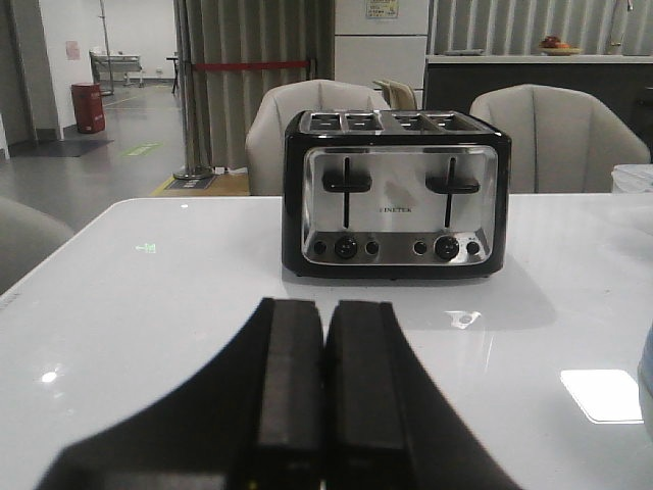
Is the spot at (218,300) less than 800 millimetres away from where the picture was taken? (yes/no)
yes
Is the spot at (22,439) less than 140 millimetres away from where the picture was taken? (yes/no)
no
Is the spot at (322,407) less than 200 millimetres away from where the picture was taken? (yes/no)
yes
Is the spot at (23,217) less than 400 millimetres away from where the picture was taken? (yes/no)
no
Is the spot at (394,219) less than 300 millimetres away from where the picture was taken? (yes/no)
no
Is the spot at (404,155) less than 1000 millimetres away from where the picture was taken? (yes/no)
yes
